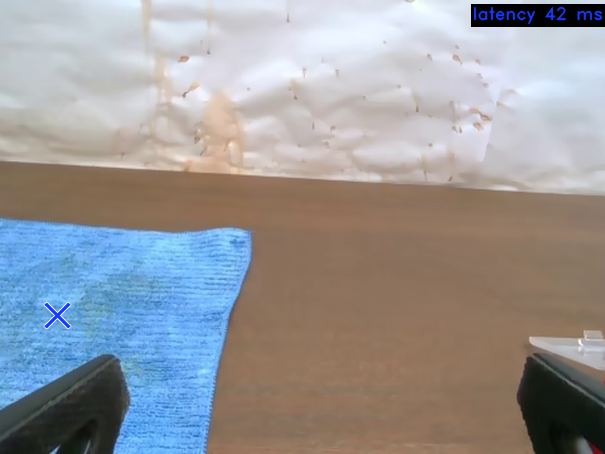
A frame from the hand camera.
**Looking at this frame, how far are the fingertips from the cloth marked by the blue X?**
31.7 centimetres.

